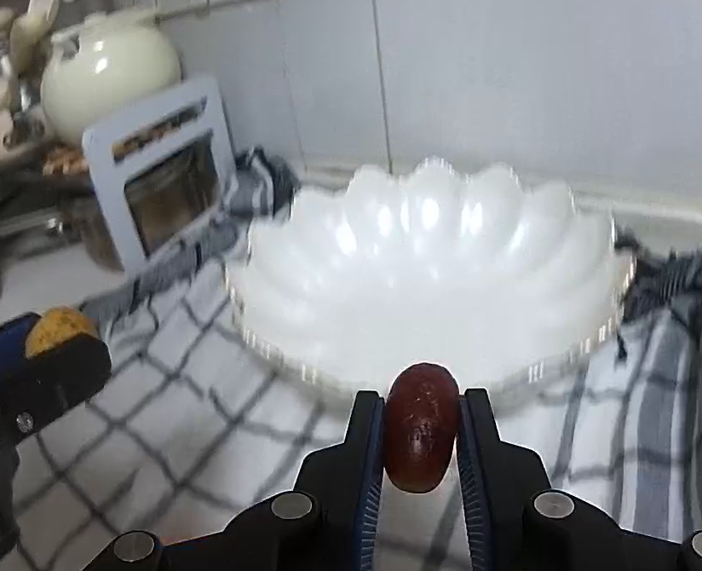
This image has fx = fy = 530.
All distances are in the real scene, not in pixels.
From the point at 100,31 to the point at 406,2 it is 12 in.
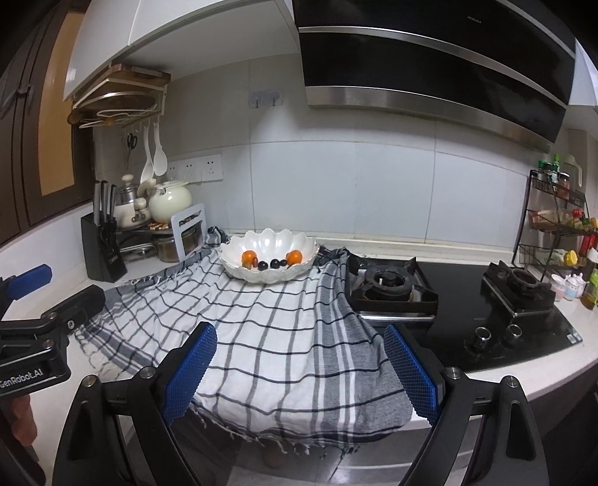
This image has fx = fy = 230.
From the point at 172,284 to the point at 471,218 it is 38 in.
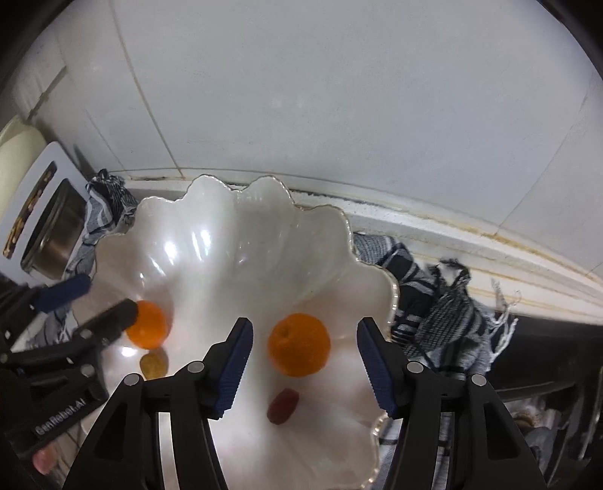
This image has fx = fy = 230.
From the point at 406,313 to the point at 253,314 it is 5 in.
